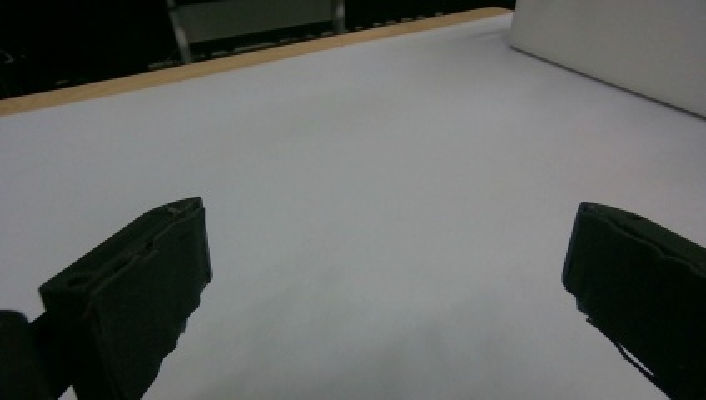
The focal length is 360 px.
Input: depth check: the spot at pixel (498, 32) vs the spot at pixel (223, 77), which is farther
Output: the spot at pixel (498, 32)
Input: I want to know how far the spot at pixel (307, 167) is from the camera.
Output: 0.270 metres
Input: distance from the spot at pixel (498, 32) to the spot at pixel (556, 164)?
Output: 0.319 metres
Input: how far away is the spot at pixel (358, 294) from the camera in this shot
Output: 0.188 metres
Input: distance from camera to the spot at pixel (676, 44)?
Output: 0.320 metres
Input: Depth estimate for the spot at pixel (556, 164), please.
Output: 0.275 metres
